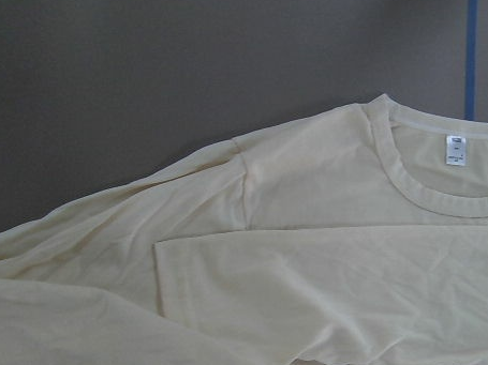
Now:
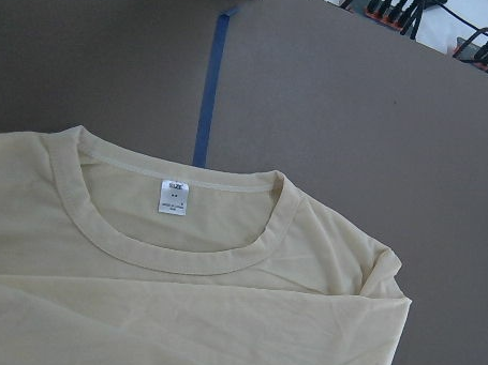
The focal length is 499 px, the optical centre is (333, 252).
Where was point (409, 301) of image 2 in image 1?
out of view
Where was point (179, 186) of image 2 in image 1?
[459, 140]
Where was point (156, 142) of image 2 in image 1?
[437, 102]
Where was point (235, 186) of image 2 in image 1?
out of view
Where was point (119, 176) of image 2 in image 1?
[415, 135]
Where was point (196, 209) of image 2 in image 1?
[473, 159]
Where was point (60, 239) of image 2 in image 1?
[382, 194]
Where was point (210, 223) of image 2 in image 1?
[485, 170]
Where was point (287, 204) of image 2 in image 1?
out of view
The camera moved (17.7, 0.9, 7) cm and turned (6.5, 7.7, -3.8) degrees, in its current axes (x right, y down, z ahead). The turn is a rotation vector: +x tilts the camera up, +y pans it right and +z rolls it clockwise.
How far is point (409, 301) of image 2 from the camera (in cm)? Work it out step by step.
In image 1: out of view, so can't triangulate
Depth by eye ≈ 46.8 cm
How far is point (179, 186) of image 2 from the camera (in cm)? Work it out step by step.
In image 1: (459, 140)
Lens distortion: small
Corrected for the turn = (459, 140) rotated by (-6.5, -7.7, 3.8) degrees = (393, 206)
Shift in x = 393 − 179 = 214 px
Pixels from centre = 393 − 333 = 60 px
Depth = (focal length × move right − pixels from centre × move ahead) / shift = (499 × 17.7 − 60 × 7) / 214 = (8832.3 − 420) / 214 = 8412.3 / 214 = 39.3 cm
